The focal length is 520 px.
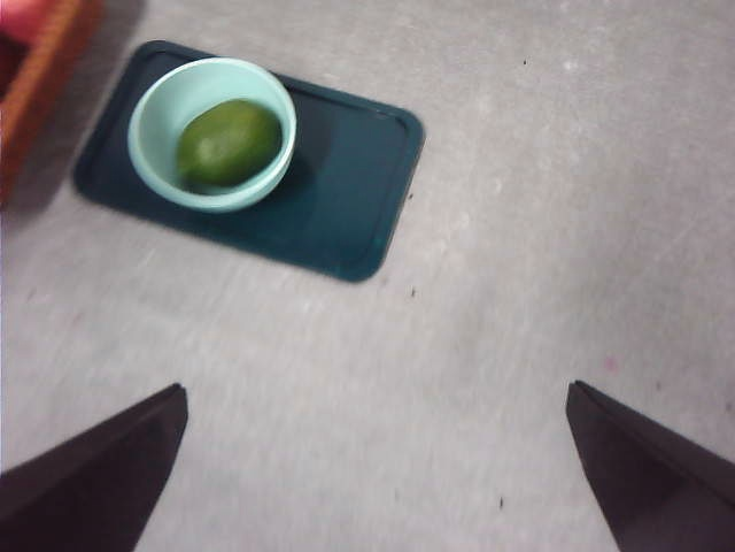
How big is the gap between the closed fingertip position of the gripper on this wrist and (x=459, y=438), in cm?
28.1

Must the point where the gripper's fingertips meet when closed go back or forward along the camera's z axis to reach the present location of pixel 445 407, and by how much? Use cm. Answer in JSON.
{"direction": "forward", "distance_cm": 26.5}

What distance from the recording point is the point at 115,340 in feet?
1.311

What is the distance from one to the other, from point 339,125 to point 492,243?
166mm

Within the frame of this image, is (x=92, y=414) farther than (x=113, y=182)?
No

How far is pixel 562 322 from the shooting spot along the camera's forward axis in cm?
40.7

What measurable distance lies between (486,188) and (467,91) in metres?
0.094

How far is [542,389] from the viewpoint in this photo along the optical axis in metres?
0.392

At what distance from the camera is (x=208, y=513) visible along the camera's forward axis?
1.203 ft

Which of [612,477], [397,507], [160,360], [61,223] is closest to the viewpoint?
[612,477]

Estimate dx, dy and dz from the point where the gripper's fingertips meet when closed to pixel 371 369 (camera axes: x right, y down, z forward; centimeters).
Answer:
(-0.5, 4.3, 27.2)

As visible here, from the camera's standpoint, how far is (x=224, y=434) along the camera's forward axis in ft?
1.253

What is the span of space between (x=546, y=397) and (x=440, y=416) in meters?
0.081

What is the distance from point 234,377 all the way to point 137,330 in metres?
0.085

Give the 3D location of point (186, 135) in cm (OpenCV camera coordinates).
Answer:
(-14.4, -10.6, 39.5)

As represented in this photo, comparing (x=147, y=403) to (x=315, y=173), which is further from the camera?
(x=315, y=173)

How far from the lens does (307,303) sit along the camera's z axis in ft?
1.344

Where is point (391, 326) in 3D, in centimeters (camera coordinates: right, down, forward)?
(1.1, 4.0, 40.5)

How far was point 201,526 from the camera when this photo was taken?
0.364m

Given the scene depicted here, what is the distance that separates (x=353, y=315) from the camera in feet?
1.336

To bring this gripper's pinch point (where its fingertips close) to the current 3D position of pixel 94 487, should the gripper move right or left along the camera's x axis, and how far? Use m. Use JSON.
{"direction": "left", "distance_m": 0.049}

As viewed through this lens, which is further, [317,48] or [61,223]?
[317,48]

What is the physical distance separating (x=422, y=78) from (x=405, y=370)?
260mm

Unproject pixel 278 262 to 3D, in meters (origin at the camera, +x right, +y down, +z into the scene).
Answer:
(-0.079, -0.009, 0.418)

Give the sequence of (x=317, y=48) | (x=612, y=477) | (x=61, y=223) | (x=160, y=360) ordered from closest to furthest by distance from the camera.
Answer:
(x=612, y=477) < (x=160, y=360) < (x=61, y=223) < (x=317, y=48)

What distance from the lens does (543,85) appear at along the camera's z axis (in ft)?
1.526

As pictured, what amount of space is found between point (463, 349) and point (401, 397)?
0.199 ft
